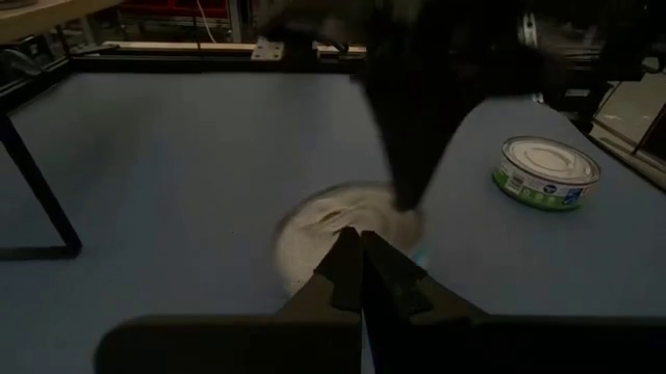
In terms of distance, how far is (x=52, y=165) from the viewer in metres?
0.33

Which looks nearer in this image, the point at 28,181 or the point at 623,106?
the point at 28,181

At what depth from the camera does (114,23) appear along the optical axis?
11.381 feet

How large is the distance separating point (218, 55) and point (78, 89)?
0.700 ft

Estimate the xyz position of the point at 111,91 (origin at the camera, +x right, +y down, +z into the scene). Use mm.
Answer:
(-321, -141, 479)

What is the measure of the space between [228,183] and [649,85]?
4.57m

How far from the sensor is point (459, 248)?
0.26 metres

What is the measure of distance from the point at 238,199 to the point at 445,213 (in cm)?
18.4

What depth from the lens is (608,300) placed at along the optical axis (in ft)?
0.76

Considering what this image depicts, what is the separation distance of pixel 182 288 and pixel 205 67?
447 mm

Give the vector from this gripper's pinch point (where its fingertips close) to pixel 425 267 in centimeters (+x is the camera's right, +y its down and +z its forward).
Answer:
(5.6, 3.8, 13.8)

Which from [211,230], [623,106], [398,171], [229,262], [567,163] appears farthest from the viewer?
[623,106]

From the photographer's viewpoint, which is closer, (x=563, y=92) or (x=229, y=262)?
(x=229, y=262)

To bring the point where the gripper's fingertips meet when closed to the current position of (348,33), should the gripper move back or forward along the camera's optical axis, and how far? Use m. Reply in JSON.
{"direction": "forward", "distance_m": 0.037}

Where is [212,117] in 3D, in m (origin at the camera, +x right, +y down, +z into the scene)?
(-0.155, -0.091, 0.426)

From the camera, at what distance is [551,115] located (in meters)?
0.48

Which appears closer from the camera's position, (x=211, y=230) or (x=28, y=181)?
(x=28, y=181)

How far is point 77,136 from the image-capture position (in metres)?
0.38

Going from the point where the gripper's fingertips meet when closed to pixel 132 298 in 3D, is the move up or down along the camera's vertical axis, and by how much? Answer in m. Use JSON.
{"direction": "down", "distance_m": 0.052}

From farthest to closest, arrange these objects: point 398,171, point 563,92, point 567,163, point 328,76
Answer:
point 563,92, point 328,76, point 567,163, point 398,171

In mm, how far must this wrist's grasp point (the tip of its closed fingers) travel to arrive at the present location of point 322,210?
99

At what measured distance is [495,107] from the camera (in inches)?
19.39

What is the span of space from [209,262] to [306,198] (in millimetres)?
100

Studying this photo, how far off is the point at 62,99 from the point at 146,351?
1.842ft

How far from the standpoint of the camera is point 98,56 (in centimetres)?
54.7

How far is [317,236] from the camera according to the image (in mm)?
197

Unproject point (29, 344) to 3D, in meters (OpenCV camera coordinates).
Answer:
(-0.174, 0.088, 0.191)
